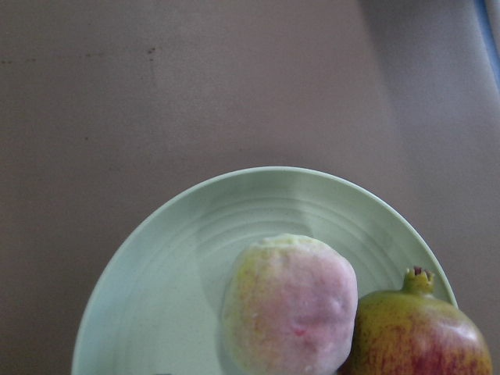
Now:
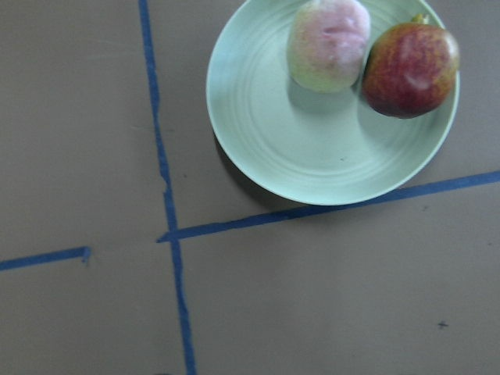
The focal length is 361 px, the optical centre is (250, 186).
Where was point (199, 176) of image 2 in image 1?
out of view
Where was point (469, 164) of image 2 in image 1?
out of view
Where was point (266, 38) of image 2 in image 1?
[184, 257]
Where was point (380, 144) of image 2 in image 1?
out of view
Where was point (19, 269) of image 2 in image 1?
out of view
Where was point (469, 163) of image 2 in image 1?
out of view
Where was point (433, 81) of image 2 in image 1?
out of view
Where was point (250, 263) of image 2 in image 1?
out of view
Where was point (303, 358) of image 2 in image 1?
out of view
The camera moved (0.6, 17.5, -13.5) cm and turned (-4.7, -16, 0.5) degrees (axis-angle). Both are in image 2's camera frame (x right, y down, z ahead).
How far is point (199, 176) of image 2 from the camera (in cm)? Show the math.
In image 1: out of view, so can't triangulate
Estimated depth ≈ 36.9 cm
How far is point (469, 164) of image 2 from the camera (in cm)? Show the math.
In image 1: out of view, so can't triangulate
Estimated depth ≈ 34.2 cm
